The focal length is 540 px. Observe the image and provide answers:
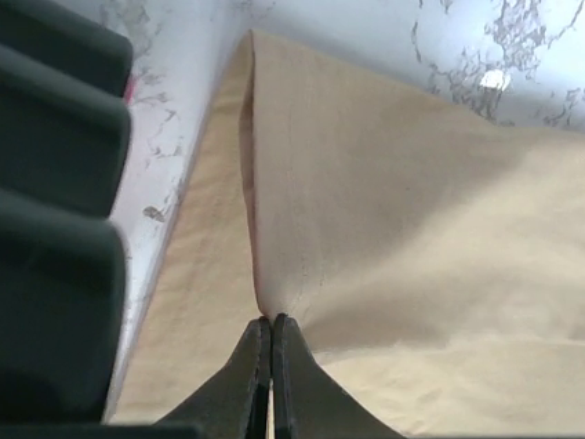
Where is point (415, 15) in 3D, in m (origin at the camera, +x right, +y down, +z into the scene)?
(0.050, -0.082, 0.226)

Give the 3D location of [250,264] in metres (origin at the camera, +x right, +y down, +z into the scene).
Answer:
(-0.021, 0.023, 0.270)

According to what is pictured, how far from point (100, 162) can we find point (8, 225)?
45 millimetres

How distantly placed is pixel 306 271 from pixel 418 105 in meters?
0.088

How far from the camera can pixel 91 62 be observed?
0.541ft

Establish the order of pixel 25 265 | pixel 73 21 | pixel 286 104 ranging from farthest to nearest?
1. pixel 286 104
2. pixel 73 21
3. pixel 25 265

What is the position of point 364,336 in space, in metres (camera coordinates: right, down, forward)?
(0.039, 0.063, 0.288)

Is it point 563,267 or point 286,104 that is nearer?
point 286,104

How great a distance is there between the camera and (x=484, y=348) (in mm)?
345

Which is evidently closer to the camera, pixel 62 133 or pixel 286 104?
pixel 62 133

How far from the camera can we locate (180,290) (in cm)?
26.7

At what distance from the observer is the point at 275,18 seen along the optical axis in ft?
0.700

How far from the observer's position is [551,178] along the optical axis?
0.275 meters

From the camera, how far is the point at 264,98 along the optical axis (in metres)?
0.218

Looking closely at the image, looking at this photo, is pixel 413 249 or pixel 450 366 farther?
pixel 450 366

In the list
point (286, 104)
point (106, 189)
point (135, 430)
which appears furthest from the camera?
point (286, 104)

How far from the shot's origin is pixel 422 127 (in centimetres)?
24.8

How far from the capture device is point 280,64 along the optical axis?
0.713 ft

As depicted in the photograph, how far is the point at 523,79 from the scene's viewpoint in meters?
0.252

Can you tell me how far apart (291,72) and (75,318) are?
16.7 centimetres

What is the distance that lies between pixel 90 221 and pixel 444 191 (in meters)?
0.204

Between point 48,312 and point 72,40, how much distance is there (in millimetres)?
121

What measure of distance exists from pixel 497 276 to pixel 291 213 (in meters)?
0.143
